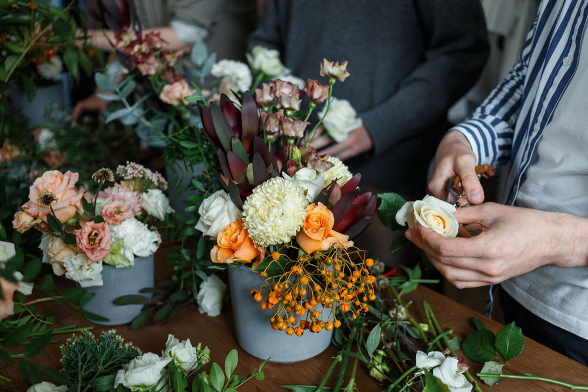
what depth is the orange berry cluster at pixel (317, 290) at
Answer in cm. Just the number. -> 70.0
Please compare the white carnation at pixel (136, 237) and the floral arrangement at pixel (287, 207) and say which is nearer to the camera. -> floral arrangement
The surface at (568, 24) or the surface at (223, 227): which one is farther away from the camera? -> surface at (568, 24)
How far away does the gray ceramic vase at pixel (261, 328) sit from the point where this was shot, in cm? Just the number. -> 80.3
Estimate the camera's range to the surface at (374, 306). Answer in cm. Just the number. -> 92.9
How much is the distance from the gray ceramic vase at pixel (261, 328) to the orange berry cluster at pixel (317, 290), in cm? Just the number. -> 15.2
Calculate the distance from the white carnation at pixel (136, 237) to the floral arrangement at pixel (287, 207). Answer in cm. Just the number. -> 30.1
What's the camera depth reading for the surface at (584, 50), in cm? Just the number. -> 85.2
